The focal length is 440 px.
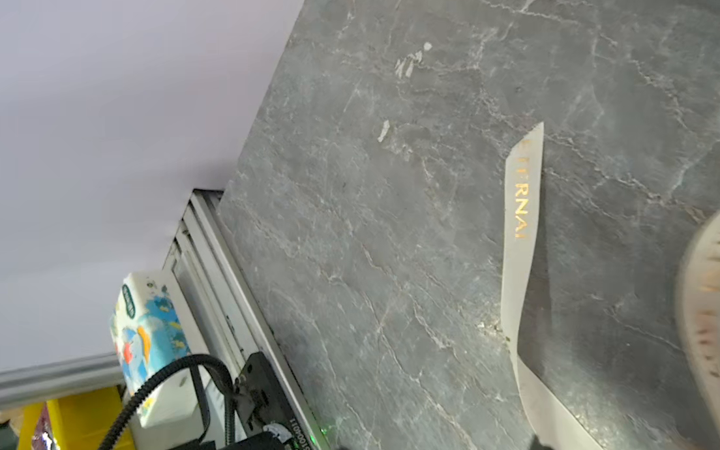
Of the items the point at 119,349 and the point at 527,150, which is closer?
the point at 527,150

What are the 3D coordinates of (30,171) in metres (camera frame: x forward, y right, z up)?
(0.494, -0.308, 0.049)

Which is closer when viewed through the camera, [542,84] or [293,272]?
[542,84]

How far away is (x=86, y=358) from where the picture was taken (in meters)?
0.70

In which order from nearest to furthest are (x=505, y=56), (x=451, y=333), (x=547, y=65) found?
(x=547, y=65) → (x=505, y=56) → (x=451, y=333)

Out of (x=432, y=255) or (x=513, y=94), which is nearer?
(x=513, y=94)

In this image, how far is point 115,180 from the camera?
537 mm

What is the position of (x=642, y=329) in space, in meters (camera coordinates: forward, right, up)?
(0.207, 0.149, -0.051)

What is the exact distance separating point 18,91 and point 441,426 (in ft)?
1.45

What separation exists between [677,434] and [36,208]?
1.943ft

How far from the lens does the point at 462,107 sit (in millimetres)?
295

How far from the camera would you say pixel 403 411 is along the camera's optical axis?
334 mm

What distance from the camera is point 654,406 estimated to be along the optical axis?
20.3 cm

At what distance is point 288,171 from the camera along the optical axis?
449mm

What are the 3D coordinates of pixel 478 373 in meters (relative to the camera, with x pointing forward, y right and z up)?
(0.283, 0.081, -0.092)

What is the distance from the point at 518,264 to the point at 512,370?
6.3 centimetres

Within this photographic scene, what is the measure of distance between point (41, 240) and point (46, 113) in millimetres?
151

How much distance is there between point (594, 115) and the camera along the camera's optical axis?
0.23 meters

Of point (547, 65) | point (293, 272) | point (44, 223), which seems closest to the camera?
point (547, 65)

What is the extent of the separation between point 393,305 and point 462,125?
13.8cm

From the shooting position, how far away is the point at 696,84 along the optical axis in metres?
0.19

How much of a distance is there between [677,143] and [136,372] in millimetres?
557

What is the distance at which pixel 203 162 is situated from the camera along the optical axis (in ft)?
1.85
